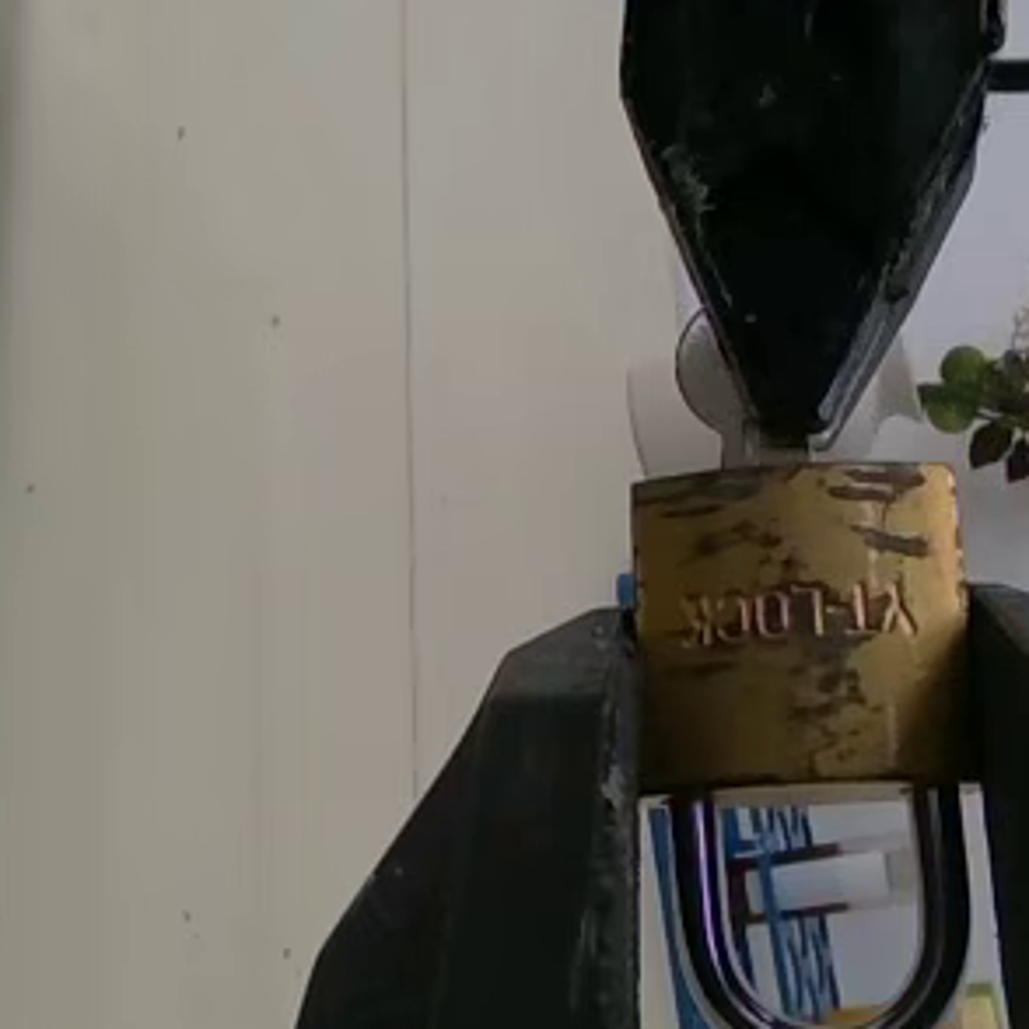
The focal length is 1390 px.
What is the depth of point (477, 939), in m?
0.066
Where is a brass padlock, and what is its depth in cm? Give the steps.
Location: (796, 586)
Edges: (637, 629), (965, 620)
Size in pixels = √((965 − 637)² + (629 − 620)²) = 328 px
True size ≈ 2.3 cm
Depth = focal length × true size ÷ size in pixels = 1390 × 2.3 ÷ 328 = 9.7 cm
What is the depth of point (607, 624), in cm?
9.9
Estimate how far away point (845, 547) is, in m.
0.098
